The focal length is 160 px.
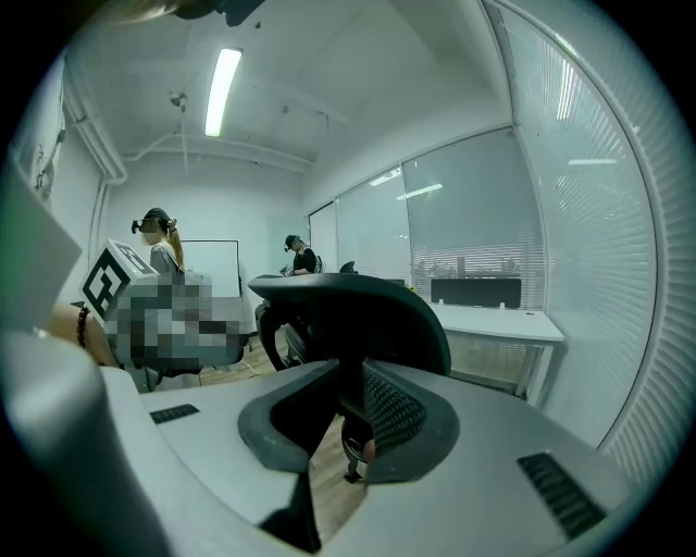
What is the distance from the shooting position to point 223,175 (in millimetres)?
2281

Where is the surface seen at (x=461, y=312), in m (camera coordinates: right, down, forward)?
(0.893, 0.273, 1.159)

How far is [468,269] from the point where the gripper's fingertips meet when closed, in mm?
1612

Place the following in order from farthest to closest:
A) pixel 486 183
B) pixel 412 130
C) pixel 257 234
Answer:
pixel 257 234 > pixel 412 130 > pixel 486 183

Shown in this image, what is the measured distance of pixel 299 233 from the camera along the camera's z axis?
10.680 feet

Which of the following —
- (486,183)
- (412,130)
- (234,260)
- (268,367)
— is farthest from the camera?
(234,260)

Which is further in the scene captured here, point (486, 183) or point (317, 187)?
point (317, 187)

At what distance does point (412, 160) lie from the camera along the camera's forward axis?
1.553 metres

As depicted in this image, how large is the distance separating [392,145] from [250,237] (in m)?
2.700

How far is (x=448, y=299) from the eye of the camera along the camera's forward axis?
143.4 cm

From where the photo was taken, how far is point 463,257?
1.321 metres

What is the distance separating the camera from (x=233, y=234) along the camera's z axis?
248.8cm

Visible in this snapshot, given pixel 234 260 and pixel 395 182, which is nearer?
pixel 395 182

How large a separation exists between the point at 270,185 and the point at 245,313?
2.524 m

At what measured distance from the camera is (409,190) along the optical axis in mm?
1646

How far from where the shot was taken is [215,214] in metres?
2.281

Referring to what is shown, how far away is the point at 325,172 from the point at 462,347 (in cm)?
325.8

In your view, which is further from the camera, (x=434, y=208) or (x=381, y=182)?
(x=381, y=182)

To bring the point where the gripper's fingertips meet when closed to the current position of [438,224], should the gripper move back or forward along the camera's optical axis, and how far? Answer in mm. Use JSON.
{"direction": "forward", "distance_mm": 1355}

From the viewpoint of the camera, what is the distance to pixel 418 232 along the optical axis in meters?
1.631

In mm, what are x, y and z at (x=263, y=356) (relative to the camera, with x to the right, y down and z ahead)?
(-1277, 1144, 2131)

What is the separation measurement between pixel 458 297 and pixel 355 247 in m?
1.479

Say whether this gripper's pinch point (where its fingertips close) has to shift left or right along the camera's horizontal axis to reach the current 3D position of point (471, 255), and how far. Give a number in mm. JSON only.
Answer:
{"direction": "right", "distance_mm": 1090}

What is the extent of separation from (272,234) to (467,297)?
125.38 inches

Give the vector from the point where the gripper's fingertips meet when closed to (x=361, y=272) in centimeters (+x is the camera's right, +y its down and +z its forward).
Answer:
(16.4, -14.0, 215.8)

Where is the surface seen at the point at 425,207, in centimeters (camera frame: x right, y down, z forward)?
(78.1, -74.2, 153.7)

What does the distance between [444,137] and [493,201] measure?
86.3 centimetres
